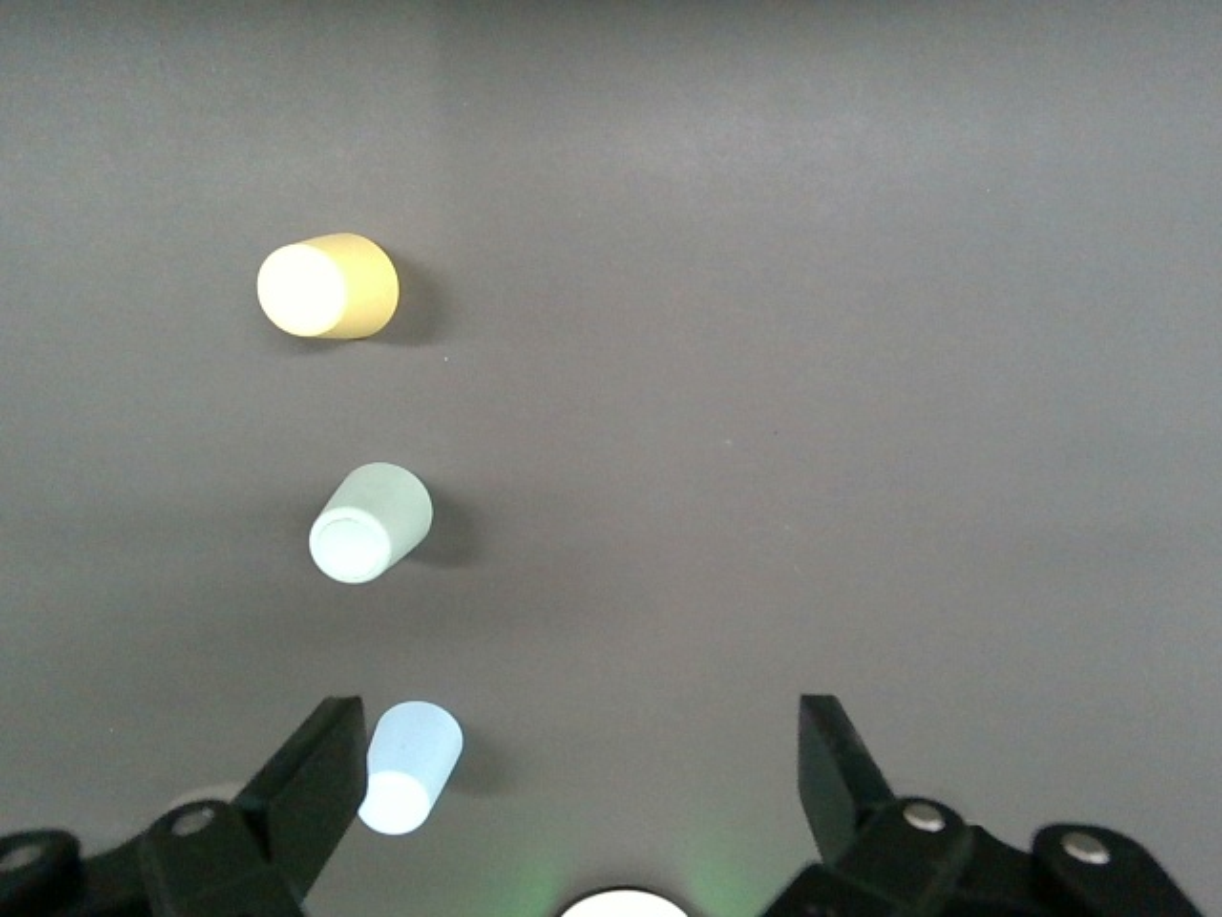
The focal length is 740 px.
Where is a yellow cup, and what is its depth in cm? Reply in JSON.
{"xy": [329, 285], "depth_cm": 46.1}
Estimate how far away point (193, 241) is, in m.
0.531
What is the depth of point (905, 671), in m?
0.633
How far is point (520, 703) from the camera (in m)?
0.635
